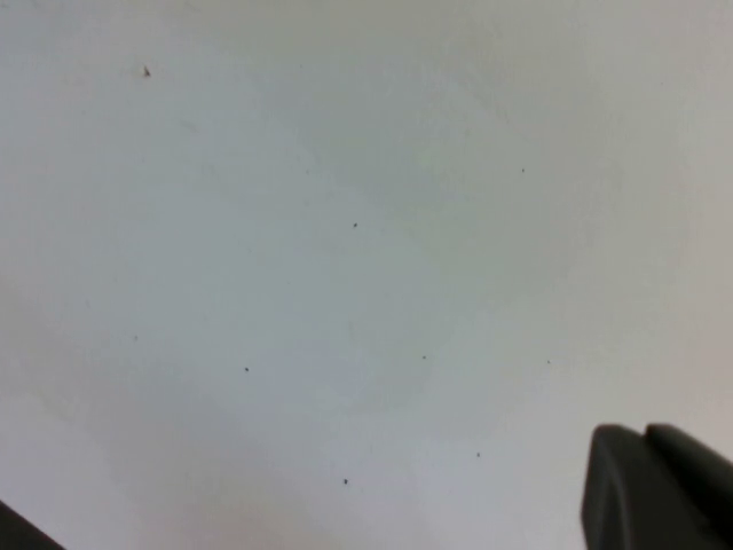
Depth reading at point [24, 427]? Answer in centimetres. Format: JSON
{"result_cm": 32.6}
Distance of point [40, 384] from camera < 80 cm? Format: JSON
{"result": true}
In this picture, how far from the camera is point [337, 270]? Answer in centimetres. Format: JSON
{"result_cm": 38.6}
